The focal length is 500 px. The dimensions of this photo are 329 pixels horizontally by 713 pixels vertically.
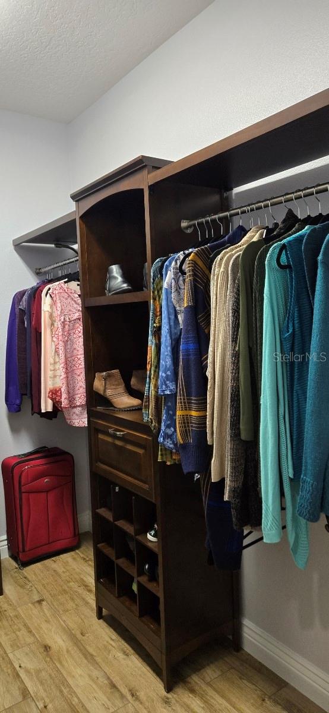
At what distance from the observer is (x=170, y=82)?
7.48 feet

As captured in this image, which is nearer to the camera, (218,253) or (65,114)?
(218,253)

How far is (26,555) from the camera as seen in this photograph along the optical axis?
9.38 feet

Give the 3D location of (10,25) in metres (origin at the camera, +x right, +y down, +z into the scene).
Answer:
(-0.65, -1.39, 2.10)

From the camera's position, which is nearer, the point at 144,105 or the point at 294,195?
the point at 294,195

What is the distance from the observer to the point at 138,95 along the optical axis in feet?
8.25

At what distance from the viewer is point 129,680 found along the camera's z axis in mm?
1901

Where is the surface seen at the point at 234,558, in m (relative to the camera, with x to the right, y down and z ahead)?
(0.22, 0.63, 1.57)

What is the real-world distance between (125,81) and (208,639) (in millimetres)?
2653

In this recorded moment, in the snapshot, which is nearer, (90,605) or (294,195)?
(294,195)

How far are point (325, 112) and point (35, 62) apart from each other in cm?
183

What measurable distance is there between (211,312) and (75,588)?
1864 millimetres

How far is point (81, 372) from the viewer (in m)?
2.62

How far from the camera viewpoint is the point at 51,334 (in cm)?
263

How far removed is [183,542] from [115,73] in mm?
2285

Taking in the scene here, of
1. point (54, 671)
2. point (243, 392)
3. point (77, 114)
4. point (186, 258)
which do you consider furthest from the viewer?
point (77, 114)

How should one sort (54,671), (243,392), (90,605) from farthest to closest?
(90,605)
(54,671)
(243,392)

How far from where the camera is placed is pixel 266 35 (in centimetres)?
176

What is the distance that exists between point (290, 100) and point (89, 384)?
1.34 m

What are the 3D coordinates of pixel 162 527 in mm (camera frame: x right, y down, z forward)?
(-8, 620, 1809)

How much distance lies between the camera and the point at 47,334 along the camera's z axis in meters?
2.62

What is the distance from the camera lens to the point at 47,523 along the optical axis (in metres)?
2.95

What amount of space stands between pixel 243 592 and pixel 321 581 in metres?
0.48
